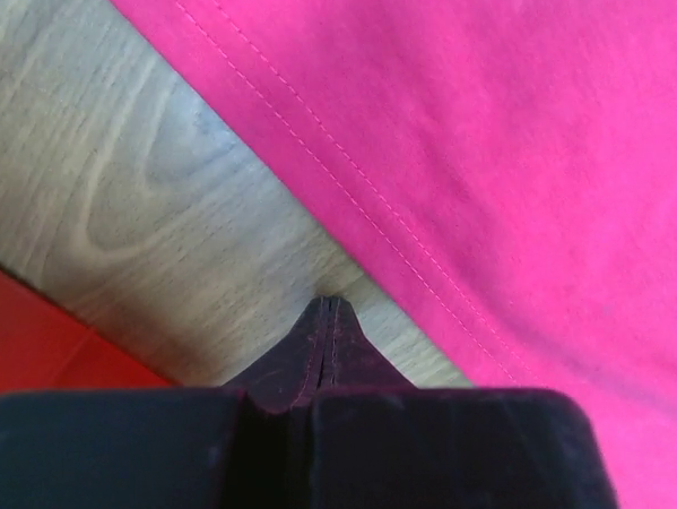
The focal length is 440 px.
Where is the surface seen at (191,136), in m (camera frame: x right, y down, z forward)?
(-0.040, -0.032, 0.123)

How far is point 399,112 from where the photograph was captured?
0.370 feet

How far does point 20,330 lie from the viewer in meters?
0.137

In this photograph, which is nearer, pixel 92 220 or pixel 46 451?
pixel 46 451

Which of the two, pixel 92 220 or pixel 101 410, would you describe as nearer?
pixel 101 410

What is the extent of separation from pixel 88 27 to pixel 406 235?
97 mm

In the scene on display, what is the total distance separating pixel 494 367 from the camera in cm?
15.3

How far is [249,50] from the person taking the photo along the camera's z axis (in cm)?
11.0

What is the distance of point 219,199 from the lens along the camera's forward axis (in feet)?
0.433

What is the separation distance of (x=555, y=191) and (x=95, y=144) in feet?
0.417

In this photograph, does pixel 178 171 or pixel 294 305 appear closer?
pixel 178 171

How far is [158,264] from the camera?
0.479 feet

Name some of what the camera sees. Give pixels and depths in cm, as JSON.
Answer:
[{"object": "stitched hem", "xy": [337, 172], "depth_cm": 12.3}]

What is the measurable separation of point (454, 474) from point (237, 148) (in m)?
0.110

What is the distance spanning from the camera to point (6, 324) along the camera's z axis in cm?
13.5

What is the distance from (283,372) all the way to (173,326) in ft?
0.298

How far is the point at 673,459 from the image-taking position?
0.161 meters

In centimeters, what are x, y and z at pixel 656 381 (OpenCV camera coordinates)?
(10.5, 4.2, 14.1)
